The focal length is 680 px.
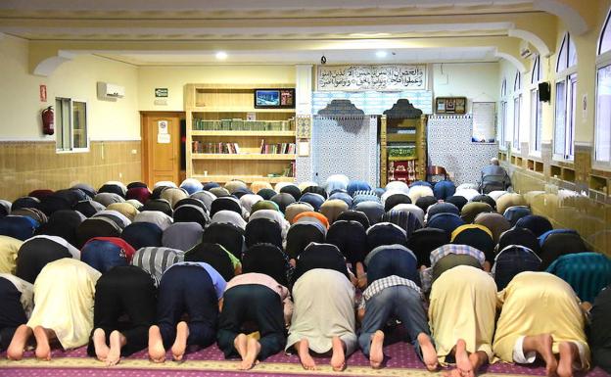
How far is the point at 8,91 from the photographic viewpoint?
32.9 ft

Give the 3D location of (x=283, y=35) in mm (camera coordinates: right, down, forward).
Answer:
(-335, -2322, 10273)

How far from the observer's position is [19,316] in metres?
4.93

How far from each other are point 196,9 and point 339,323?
4.45 metres

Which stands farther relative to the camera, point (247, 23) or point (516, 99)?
point (516, 99)

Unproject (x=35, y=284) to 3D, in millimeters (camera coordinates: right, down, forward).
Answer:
(-1957, 696, 4902)

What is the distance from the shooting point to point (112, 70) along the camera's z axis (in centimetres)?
1347

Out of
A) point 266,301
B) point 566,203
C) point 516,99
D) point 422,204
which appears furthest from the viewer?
point 516,99

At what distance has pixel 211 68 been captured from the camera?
1453 centimetres

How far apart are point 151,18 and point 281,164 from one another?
642cm

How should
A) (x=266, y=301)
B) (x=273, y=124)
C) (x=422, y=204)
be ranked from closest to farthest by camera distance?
(x=266, y=301) < (x=422, y=204) < (x=273, y=124)

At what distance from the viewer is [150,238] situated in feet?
22.2

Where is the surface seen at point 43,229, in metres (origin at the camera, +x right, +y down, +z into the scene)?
(-2.79, 0.44, 7.20)

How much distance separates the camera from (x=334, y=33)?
9883 mm

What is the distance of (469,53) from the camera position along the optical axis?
12656 mm

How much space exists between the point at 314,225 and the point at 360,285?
0.90m

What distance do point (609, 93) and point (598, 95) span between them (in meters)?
0.18

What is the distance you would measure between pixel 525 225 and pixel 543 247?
1.06 metres

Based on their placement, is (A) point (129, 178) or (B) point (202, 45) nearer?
(B) point (202, 45)

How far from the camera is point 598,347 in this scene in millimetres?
4426

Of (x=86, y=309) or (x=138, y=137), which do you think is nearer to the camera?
(x=86, y=309)

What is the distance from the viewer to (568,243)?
239 inches

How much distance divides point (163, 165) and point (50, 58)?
480cm
